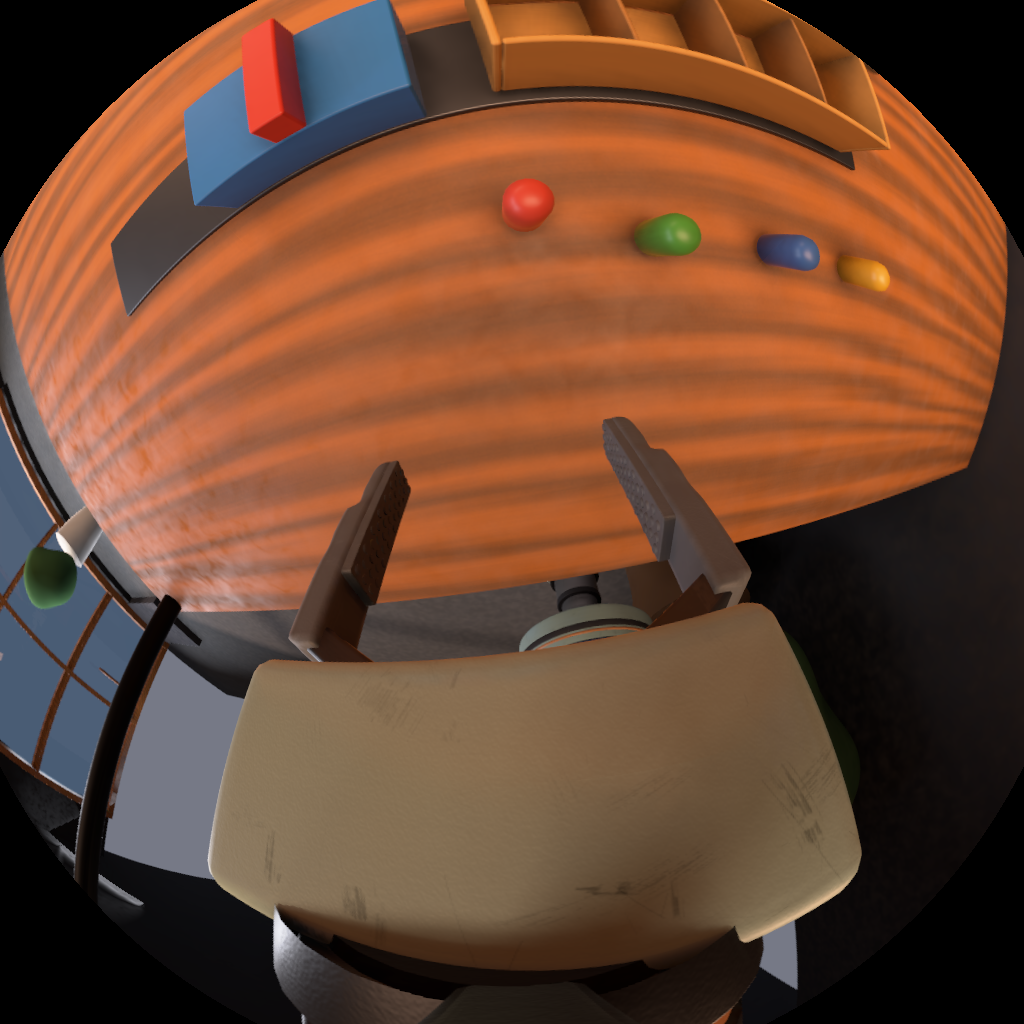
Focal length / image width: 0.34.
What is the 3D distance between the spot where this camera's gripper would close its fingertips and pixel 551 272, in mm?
137

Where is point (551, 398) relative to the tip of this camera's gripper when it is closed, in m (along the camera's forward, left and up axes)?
(0.099, -0.032, 0.057)

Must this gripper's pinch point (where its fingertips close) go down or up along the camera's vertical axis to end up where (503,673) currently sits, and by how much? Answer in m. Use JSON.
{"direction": "down", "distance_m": 0.042}

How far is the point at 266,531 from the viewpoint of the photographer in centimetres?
29.9

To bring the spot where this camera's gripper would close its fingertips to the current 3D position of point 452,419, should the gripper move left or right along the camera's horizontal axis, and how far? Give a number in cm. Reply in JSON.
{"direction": "left", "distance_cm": 3.9}

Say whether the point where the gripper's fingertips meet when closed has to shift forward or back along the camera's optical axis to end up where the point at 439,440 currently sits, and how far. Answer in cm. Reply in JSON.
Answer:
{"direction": "forward", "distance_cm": 11.6}

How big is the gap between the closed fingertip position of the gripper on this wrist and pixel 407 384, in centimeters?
12.9

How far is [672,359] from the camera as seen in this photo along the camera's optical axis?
212 mm

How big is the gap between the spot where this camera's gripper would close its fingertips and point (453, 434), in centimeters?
12.5

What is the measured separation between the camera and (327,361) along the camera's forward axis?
0.204 m

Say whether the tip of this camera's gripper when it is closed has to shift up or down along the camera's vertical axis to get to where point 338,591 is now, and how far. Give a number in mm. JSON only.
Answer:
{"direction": "down", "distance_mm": 43}

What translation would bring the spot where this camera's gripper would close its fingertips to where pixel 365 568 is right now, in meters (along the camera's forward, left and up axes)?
(-0.040, 0.038, -0.039)

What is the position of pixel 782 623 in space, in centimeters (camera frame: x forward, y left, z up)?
(116.4, -122.2, -50.4)

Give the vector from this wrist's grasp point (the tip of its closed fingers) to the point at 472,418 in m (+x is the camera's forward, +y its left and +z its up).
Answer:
(0.107, 0.024, 0.045)

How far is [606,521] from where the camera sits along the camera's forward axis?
11.99 inches

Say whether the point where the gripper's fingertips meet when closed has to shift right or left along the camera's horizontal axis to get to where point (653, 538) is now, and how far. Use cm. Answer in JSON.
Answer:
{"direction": "right", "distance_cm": 4.2}

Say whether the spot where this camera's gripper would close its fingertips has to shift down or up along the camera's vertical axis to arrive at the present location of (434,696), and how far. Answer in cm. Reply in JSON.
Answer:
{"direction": "down", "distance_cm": 4.5}

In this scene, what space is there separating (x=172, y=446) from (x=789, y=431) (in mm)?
610

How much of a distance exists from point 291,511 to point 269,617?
259.7 cm

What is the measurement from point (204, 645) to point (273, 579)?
13.733ft
